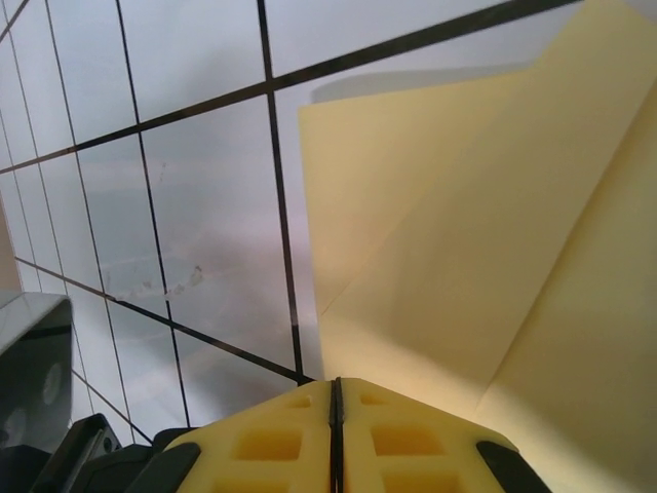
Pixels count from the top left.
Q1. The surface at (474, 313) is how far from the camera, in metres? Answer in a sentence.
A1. From the viewpoint of this photo, the surface at (474, 313) is 0.095 m away.

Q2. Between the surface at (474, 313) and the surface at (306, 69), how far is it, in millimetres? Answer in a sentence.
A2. A string stretched from the surface at (306, 69) to the surface at (474, 313) would measure 81 mm.

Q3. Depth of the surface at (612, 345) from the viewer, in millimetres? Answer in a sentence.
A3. The z-distance from the camera to the surface at (612, 345) is 77 mm.

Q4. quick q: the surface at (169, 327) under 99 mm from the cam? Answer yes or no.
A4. no

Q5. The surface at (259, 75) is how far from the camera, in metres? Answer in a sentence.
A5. In camera coordinates, the surface at (259, 75) has a depth of 0.129 m.

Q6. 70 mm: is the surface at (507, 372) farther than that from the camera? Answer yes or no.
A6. yes

